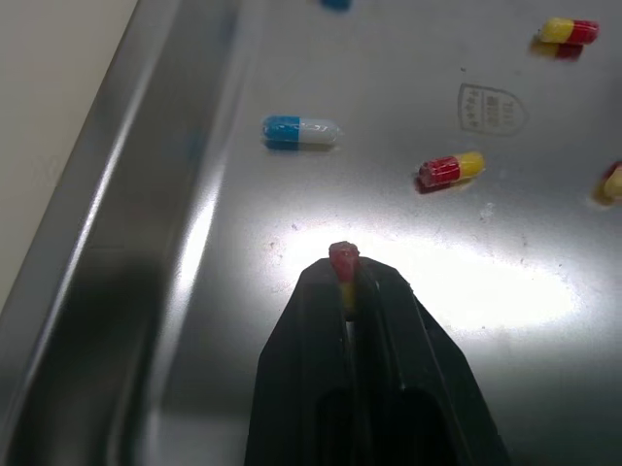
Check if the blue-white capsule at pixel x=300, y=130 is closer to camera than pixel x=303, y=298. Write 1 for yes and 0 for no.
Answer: 0
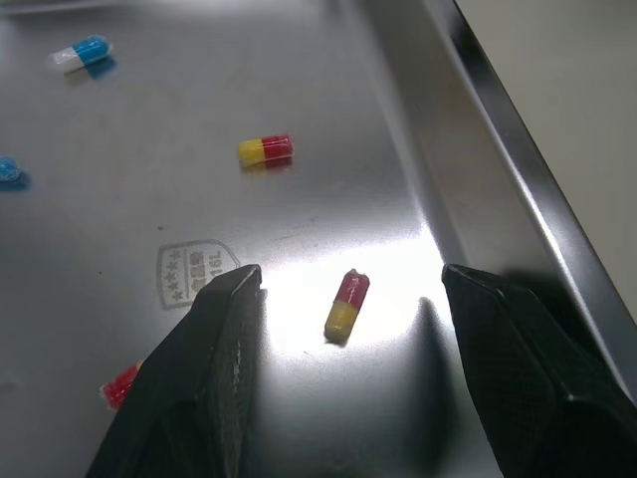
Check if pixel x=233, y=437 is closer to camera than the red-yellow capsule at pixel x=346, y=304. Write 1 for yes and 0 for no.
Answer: 1
